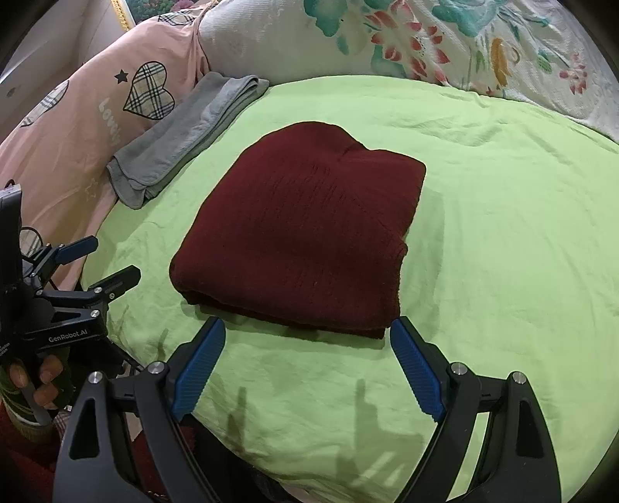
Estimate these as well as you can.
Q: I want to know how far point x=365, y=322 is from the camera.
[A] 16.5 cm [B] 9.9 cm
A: A
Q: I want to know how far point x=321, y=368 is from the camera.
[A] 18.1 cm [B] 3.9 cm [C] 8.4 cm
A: A
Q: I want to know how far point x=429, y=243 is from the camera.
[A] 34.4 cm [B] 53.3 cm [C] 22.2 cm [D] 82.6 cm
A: C
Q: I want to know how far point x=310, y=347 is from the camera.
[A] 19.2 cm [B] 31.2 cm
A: A
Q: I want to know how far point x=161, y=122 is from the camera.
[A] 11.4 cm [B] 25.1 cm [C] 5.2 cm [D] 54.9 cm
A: D
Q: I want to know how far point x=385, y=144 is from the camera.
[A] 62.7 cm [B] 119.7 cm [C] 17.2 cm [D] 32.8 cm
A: D
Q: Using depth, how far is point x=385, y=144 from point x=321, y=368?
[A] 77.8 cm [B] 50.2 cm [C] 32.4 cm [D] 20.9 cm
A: C
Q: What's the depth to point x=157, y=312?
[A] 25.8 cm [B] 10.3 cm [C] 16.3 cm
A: A
